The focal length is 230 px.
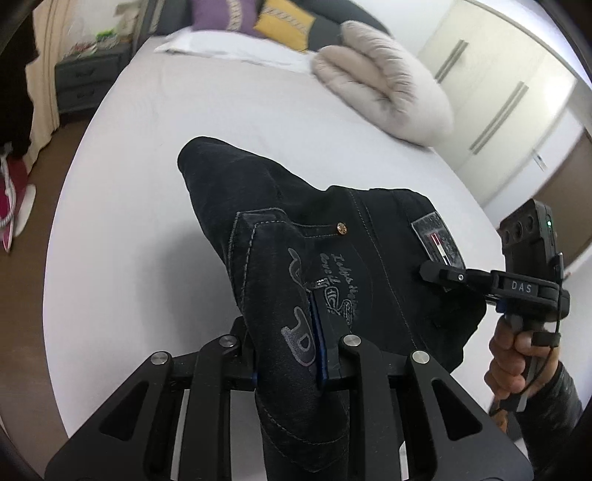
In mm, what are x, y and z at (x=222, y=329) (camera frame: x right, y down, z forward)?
(-75, 92, 225)

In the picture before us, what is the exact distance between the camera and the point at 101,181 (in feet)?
0.849

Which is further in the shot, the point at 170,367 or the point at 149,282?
the point at 149,282

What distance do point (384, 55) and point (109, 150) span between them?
1055mm

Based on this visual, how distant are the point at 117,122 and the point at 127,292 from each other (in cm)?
41.2

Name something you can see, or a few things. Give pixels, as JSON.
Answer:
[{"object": "dark nightstand", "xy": [85, 81]}, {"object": "white bed", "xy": [148, 241]}, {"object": "beige rolled duvet", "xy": [384, 85]}]

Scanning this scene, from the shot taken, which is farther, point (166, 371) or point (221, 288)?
point (221, 288)

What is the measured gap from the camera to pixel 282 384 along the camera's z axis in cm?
7.3

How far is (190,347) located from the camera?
198mm

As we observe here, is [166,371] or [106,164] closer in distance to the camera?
[166,371]

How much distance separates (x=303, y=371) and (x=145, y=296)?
0.689 feet

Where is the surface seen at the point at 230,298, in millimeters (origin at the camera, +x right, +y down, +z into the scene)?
(-71, 63, 251)

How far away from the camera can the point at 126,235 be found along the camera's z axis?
0.774ft

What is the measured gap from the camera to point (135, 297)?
0.202 metres

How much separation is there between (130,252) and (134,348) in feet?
0.377

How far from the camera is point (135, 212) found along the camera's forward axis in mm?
260

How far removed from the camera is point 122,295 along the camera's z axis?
19.5 cm

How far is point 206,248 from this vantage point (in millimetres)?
276
